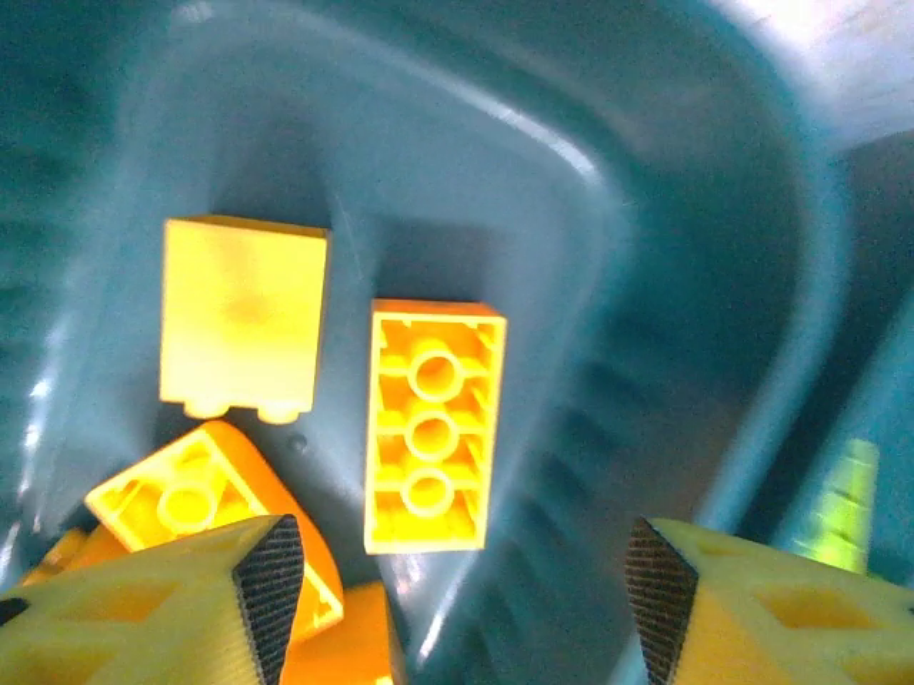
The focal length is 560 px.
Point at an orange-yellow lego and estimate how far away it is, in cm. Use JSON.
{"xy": [436, 350], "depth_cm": 13.5}
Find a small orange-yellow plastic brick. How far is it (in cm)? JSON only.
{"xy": [207, 481], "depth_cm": 13.6}
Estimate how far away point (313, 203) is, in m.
0.14
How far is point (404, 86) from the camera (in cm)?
13.8
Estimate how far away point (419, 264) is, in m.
0.15
